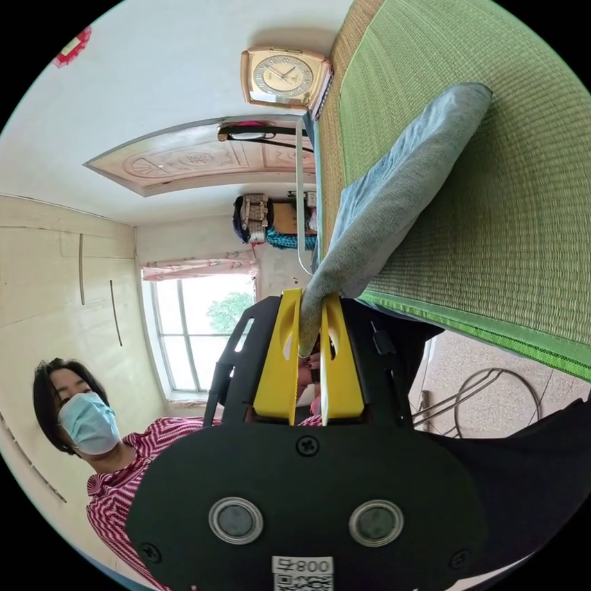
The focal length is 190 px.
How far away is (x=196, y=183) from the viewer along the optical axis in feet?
6.859

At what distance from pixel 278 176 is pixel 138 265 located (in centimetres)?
341.4

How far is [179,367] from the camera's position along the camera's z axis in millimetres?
4143

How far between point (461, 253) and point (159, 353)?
17.426ft

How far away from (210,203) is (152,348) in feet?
11.107

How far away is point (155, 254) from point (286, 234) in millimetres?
2755

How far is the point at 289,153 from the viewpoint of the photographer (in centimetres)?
166.6

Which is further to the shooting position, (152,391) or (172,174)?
(152,391)

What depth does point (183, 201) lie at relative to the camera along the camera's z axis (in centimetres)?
251.0

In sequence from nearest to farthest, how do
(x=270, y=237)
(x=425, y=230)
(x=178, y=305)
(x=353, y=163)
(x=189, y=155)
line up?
(x=425, y=230)
(x=353, y=163)
(x=189, y=155)
(x=270, y=237)
(x=178, y=305)

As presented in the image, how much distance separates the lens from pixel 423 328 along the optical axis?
1.689 ft

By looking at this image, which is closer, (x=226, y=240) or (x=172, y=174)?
(x=172, y=174)

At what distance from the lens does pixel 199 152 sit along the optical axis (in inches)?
56.51

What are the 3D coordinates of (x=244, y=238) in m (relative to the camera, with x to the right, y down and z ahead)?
(-0.708, -0.770, 2.563)

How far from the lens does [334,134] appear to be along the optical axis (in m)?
0.680

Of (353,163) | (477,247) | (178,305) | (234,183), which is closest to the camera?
(477,247)

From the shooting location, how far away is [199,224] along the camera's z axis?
3.302m

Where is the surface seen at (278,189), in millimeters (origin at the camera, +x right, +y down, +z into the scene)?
(-242, -1423, 2410)

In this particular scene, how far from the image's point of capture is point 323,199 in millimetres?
919

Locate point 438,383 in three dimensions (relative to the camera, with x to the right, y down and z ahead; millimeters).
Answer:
(855, 534, 904)

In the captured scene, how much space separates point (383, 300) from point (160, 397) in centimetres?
560.3

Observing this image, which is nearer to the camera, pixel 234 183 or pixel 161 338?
pixel 234 183

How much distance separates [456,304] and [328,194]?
788 millimetres
